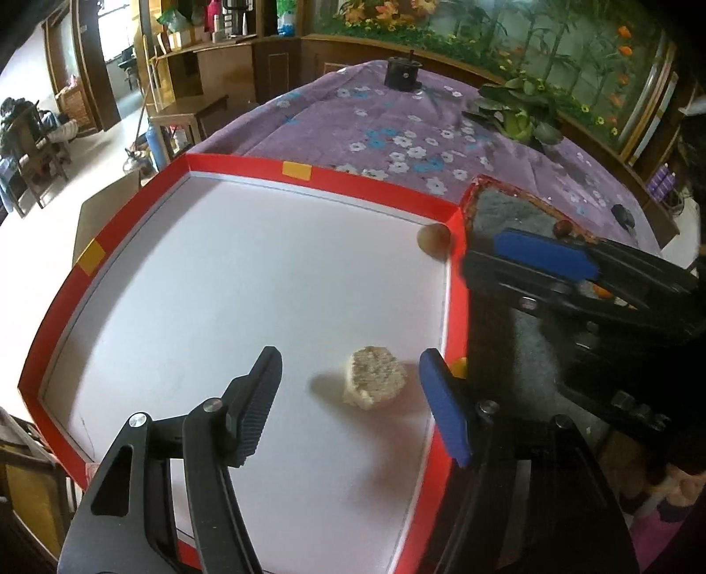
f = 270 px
[request] How far from the camera would you say the black cylinder near (x=402, y=72) is? I need it in cm. Tell me briefly.
[reply] Approximately 37.8 cm.
[request] Is it the case that the red-rimmed tray near (x=380, y=187) lies farther from the camera than the potted plant near (x=516, y=111)? Return a boolean.
[reply] false
[request] Along the viewing direction, how far away is the pale beige fruit chunk near (x=375, y=377)? I need it in cm. Tell me briefly.
[reply] 12.0 cm.
[request] Straight-line distance, the small round brown fruit near (x=434, y=239) to the black cylinder near (x=402, y=72)? I need it in cm. Tell me briefly.
[reply] That's roughly 41.0 cm.
